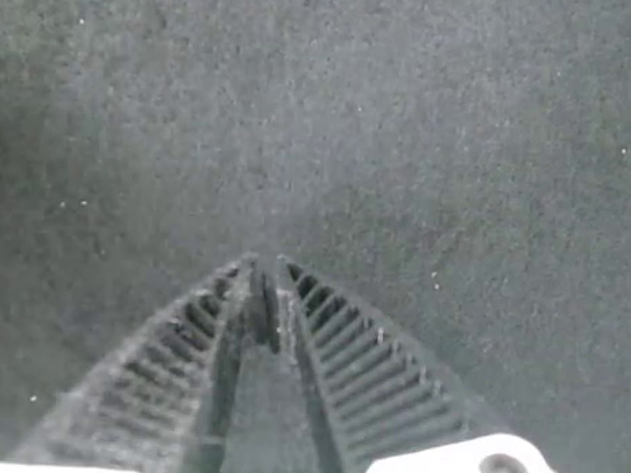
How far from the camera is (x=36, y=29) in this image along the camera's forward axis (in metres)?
0.135

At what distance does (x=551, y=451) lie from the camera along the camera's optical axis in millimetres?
147

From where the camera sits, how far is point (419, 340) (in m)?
0.144

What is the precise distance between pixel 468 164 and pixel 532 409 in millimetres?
58

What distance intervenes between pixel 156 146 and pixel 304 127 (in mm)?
34

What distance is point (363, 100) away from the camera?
14.0 cm

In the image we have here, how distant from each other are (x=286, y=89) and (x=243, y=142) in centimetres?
1.6

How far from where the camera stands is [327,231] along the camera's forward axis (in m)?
0.141

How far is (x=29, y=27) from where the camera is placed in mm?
135

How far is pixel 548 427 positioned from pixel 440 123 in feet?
0.244

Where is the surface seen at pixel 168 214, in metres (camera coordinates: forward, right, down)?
(0.138, -0.033, -0.005)

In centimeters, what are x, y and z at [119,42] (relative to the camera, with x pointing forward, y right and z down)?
(13.6, -4.4, -4.3)

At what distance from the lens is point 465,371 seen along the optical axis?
0.145 m

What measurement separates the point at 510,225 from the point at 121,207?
89 mm

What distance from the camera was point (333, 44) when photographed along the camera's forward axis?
13.9 centimetres

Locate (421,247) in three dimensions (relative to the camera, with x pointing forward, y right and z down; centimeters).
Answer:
(14.3, 2.4, 0.2)

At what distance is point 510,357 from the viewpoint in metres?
0.146

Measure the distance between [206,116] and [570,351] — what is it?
3.92 inches
